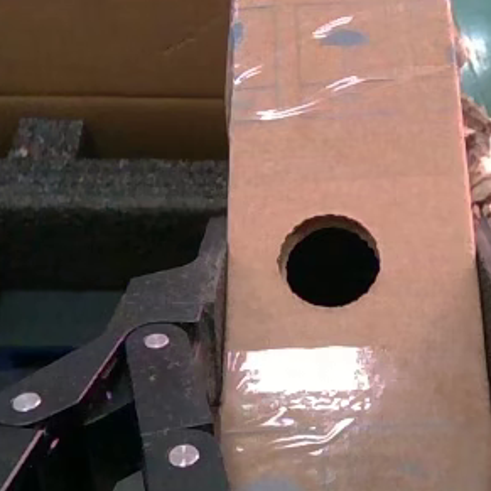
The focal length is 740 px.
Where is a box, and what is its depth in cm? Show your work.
Position in the image: (353, 387)
Edges: (228, 263), (472, 241)
Size in pixels = √((472 − 228)² + (263 − 241)²) = 245 px
Real size ≈ 4.8 cm
Distance from the camera = focal length × real size ÷ size in pixels = 740 × 4.8 ÷ 245 = 14.5 cm
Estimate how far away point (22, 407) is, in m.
0.099
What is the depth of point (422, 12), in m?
0.167
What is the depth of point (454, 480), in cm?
12.8
